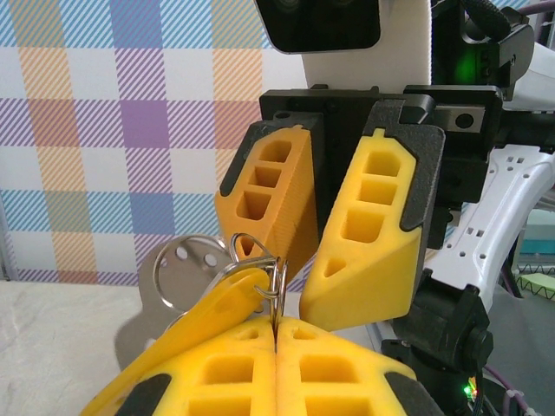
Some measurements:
**Question:** how far away is pixel column 539, row 56 from the camera in this shot
[a] 19 in
[b] 12 in
**Answer:** [b]

**Question:** Judging from the image, how far is pixel column 539, row 56 from pixel column 419, row 318?
[a] 11 in
[b] 1 in
[c] 3 in
[d] 5 in
**Answer:** [a]

**Question:** Compared to pixel column 419, row 318, how much farther from the lens is pixel column 22, row 229?
[a] 14 in
[b] 26 in
**Answer:** [a]

**Question:** I want to know how far pixel column 43, row 217 is from the camera.
[a] 27 in
[b] 16 in
**Answer:** [a]

**Question:** I need to know which is nearer the camera, pixel column 533, row 394 or pixel column 198, row 368.
[a] pixel column 533, row 394
[b] pixel column 198, row 368
**Answer:** [b]

**Question:** What depth would a depth sensor at the camera report for pixel column 378, row 157?
[a] 4 in
[b] 2 in
**Answer:** [a]

**Question:** How far do you reckon pixel column 378, row 157 is from pixel column 533, row 394?
[a] 19 in
[b] 10 in
**Answer:** [a]

